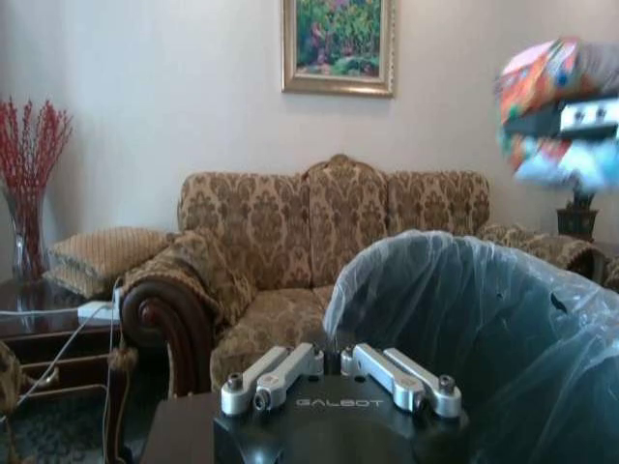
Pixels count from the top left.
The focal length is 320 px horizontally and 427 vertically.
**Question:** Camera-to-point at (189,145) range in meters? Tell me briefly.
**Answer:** Maybe 2.0 metres.

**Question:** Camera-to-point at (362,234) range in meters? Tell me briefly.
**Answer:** Maybe 2.0 metres.

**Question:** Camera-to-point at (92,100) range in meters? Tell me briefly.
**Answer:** Maybe 1.9 metres.

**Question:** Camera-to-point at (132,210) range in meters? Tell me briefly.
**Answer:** Maybe 2.0 metres.

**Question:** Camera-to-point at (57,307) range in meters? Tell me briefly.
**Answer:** Maybe 1.4 metres.

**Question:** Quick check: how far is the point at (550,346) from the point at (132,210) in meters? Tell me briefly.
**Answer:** ~2.2 metres

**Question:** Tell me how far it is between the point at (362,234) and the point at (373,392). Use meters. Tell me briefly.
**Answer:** Just about 1.9 metres.

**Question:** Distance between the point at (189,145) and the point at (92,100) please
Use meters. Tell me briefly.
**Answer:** approx 0.6 metres

